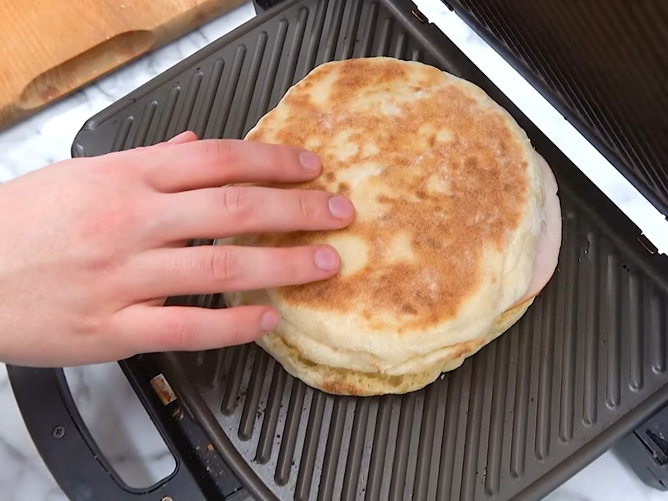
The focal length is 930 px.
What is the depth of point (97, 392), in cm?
52.3
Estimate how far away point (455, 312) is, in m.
0.427
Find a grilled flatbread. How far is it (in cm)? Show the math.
Location: (406, 226)
Opposite edges: (383, 391), (429, 66)
Span in pixels = √((429 - 383)² + (391 - 66)²) = 328 px
Physical span ≈ 16.0 cm
Depth = focal length × physical span / span in pixels = 930 × 16.0 / 328 = 45.4 cm
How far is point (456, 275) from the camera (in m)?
0.434
